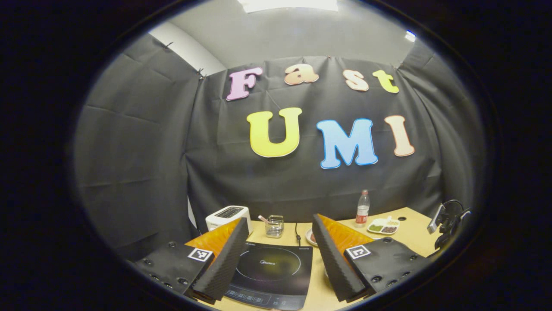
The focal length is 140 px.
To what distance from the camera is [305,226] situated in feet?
2.202

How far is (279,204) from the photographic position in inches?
30.85

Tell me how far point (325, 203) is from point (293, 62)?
1241 mm

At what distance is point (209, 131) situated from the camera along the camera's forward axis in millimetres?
915

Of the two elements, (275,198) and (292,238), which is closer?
(292,238)

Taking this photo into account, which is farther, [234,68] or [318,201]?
[234,68]

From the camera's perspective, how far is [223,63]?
206.6 cm

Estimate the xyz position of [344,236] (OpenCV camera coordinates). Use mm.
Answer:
(56, 75, 86)

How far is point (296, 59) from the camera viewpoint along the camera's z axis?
2.955 feet

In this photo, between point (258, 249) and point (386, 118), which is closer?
point (258, 249)

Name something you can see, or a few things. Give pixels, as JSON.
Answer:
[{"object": "strip light", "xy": [288, 4]}]

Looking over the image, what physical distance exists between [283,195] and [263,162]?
9.90 inches

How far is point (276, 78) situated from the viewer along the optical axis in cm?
89.7

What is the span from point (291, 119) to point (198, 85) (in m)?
1.037

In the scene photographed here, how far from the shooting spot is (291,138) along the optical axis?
2.678ft

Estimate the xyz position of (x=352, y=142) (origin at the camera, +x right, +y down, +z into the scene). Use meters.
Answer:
(0.463, -0.103, 0.742)

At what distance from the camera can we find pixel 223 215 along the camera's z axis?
1.741 ft

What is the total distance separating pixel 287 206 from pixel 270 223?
194mm
